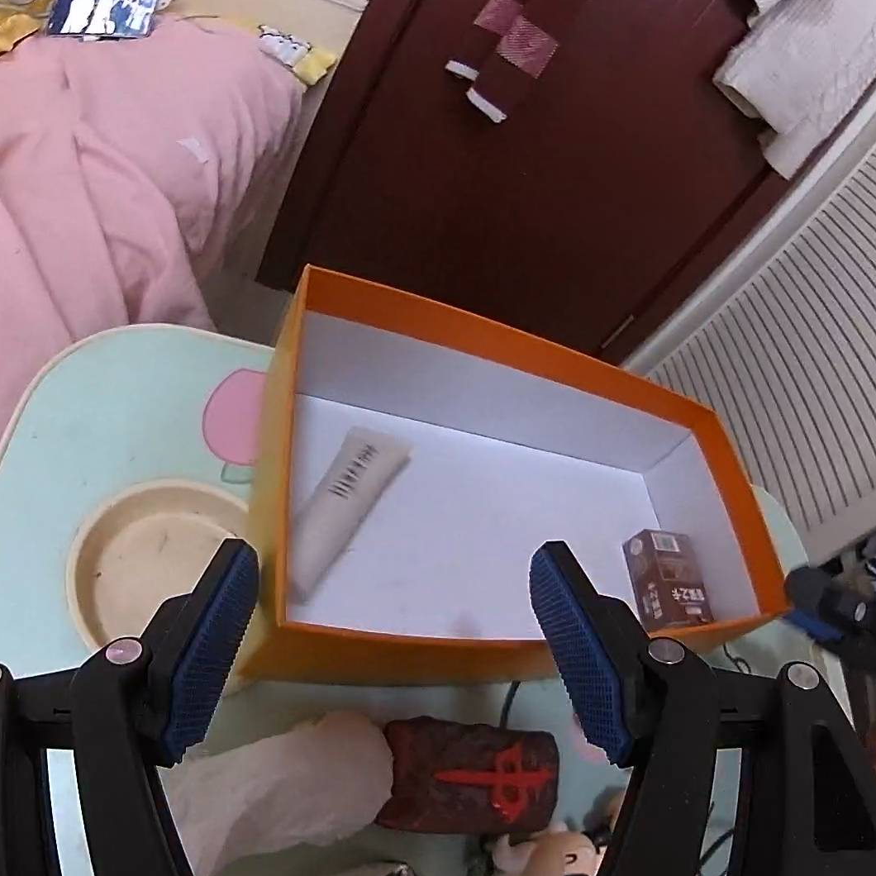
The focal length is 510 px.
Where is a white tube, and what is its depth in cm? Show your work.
Pixel: (350, 507)
Endpoints: (311, 495), (358, 529)
Span in pixels = √((358 - 311)² + (529 - 495)²) = 58 px
Real span ≈ 2.2 cm
Depth = focal length · real span / span in pixels = 510 · 2.2 / 58 = 19.3 cm
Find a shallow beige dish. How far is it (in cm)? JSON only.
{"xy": [145, 559], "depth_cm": 16.5}
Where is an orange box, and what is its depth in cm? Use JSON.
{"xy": [733, 459], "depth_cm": 23.6}
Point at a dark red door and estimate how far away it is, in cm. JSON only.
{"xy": [518, 140], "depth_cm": 73.3}
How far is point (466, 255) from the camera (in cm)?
92.6
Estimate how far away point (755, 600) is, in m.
0.200
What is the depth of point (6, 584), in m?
0.125
